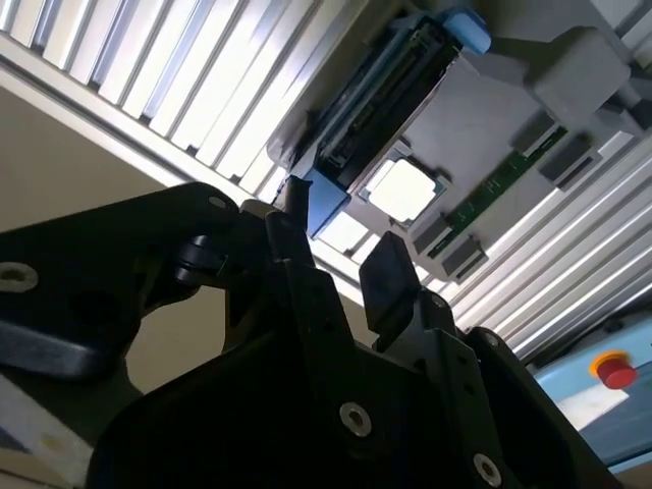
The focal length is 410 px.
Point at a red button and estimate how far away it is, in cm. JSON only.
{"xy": [616, 374], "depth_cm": 36.7}
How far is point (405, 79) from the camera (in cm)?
14.8
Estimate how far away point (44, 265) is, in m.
0.07
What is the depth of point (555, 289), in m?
0.39
